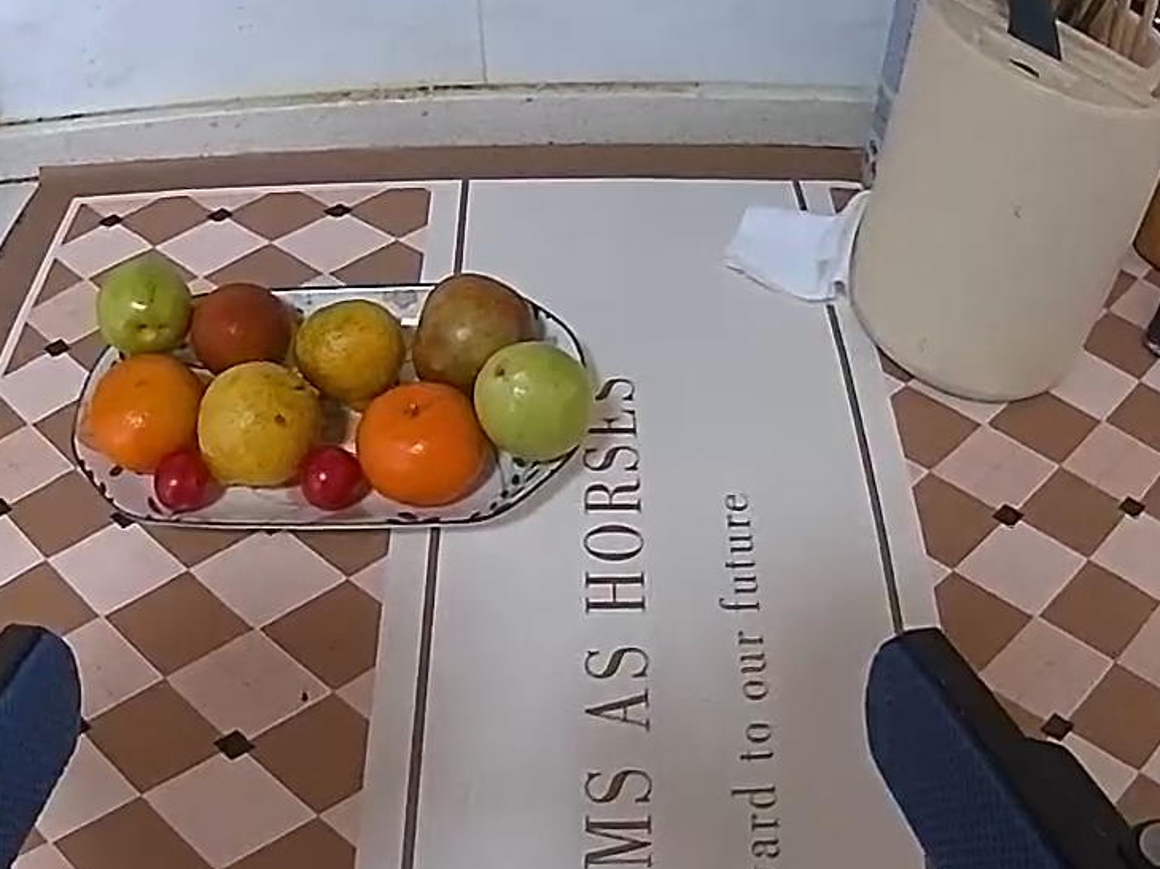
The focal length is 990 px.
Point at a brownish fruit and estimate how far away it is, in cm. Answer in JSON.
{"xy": [241, 320], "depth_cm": 51.4}
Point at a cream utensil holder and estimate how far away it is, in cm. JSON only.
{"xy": [1011, 191], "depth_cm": 41.6}
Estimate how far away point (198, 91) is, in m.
0.671
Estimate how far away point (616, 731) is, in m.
0.412
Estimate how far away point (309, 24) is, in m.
0.627
